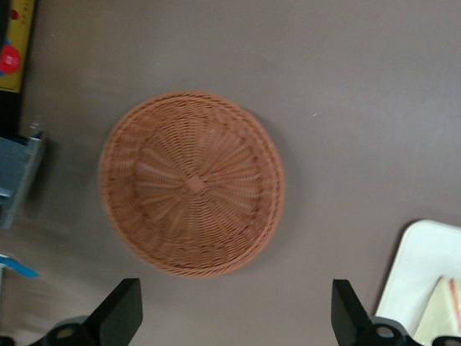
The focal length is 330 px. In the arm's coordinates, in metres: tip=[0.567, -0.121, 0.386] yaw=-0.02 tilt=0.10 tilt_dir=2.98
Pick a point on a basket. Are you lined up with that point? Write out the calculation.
Basket: pixel (192, 188)
Going straight down, the gripper lands at: (276, 182)
Gap right in the picture ≈ -0.142 m
Gap up in the picture ≈ -0.019 m
Picture right, in the arm's axes = (cos(yaw), sin(yaw)) = (cos(-0.02), sin(-0.02)) = (1.000, -0.020)
Picture up, in the arm's axes = (-sin(yaw), cos(yaw)) = (0.020, 1.000)
Move = gap right × picture right + gap up × picture up = -0.142 × (1.000, -0.020) + (-0.019) × (0.020, 1.000) = (-0.142, -0.016) m
New position = tip + move = (0.567, -0.121) + (-0.142, -0.016) = (0.425, -0.137) m
Length of the move = √((-0.142)² + (-0.016)²) = 0.143 m
Lined up (within 0.02 m)? 0.143 ≥ 0.02, so no
